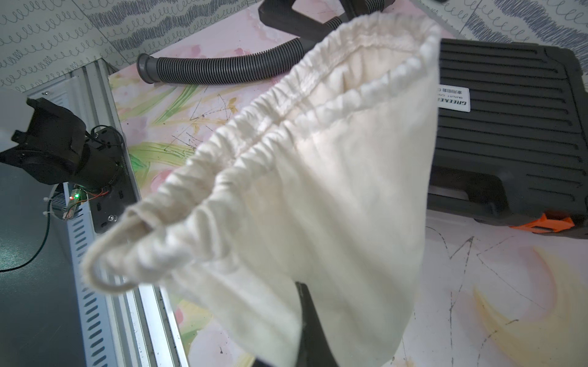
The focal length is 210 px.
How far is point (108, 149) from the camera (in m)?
0.40
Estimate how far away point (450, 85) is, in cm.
31.1
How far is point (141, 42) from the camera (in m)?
0.52
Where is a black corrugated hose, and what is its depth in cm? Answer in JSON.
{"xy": [262, 65], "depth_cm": 40.7}
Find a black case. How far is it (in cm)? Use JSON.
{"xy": [511, 149], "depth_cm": 27.0}
